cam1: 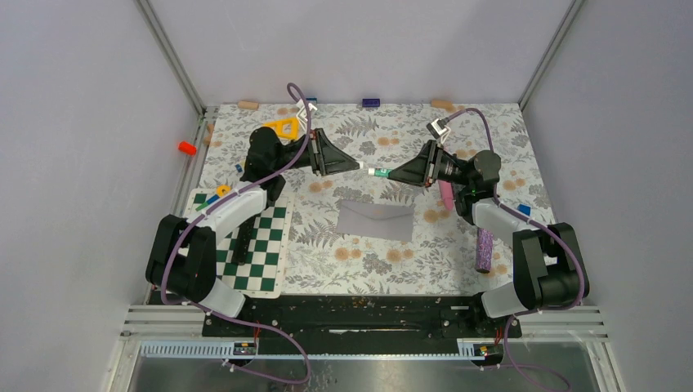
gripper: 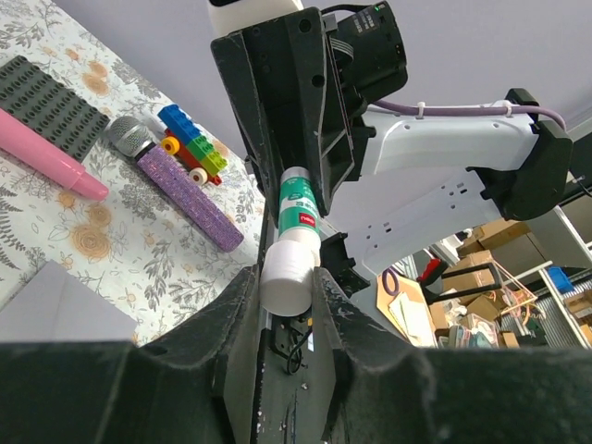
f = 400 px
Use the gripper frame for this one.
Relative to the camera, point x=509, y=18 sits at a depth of 0.669 m.
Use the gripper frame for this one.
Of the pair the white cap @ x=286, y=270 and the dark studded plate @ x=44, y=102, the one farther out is the dark studded plate.
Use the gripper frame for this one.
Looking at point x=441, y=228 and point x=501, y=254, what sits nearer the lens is point x=441, y=228.
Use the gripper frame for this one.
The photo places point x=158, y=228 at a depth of 0.527 m.
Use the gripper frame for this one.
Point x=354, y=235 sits 0.582 m from the camera.
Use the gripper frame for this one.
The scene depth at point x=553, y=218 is 0.977 m.
